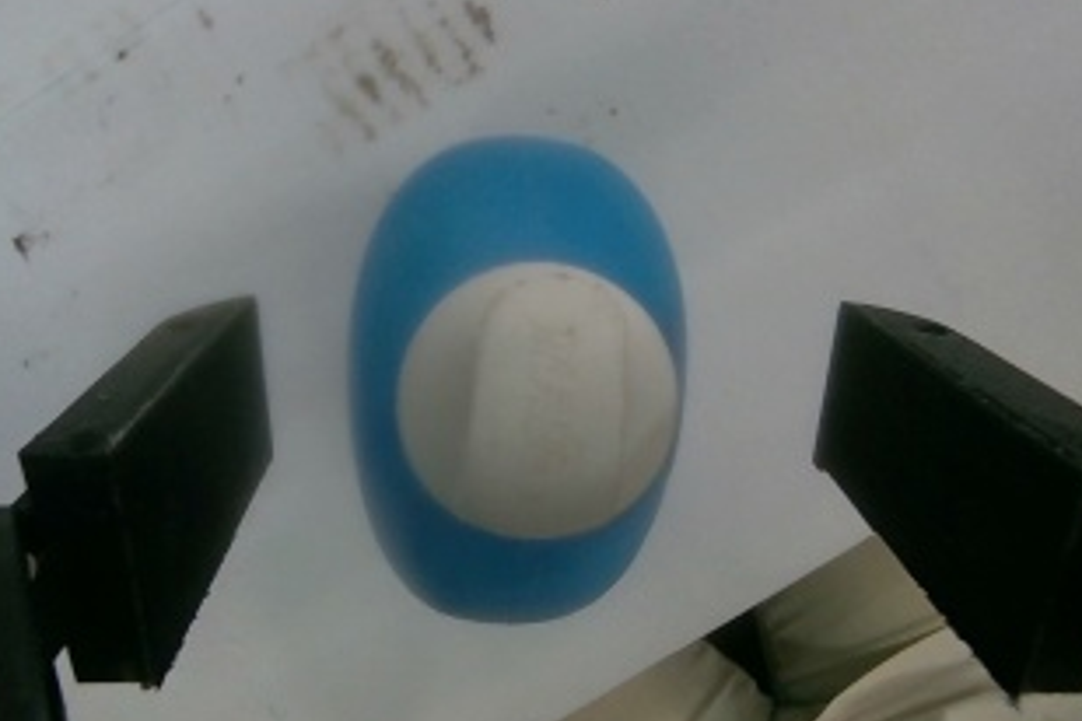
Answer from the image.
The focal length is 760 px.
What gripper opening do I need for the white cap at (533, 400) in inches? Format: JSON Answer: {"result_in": 1.2}
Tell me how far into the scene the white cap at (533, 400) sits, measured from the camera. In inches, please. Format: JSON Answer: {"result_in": 3.1}
